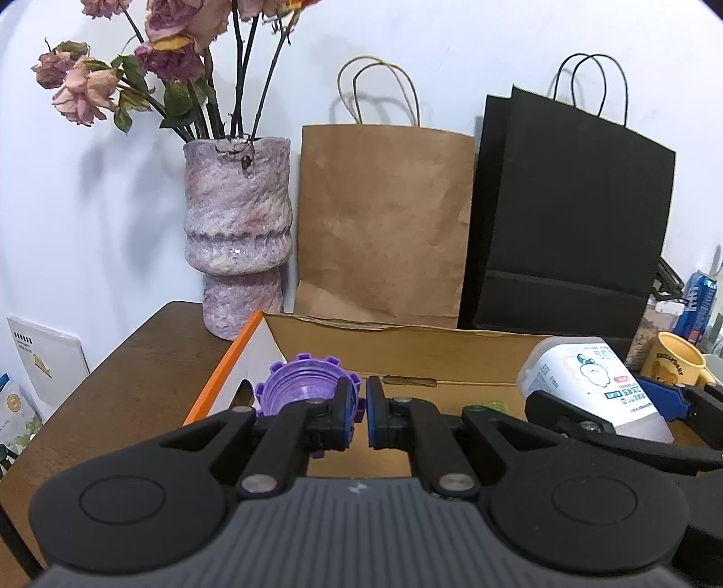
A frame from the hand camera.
I'm trying to tell which is farther from the camera, the point at (525,271) or the point at (289,250).
point at (289,250)
So is the point at (312,21) further from the camera than 0.2 m, would you say? Yes or no?
yes
Now find how far the point at (479,314) is from the point at (289,250). Report lengths in meters. A rough figure will do.
0.23
From the camera, how far is the point at (479,314) in meters? A rough figure will do.
0.35
Could you estimate how far the point at (515,331) is from the camera in meters? A rough figure will do.
0.36
Let me check the distance from the point at (515,331) to the point at (312,21). Report lengths in meters. A rough figure will do.
0.47
How far off is the point at (536,282) from whoever took this picture in meters? A rough figure will do.
0.34
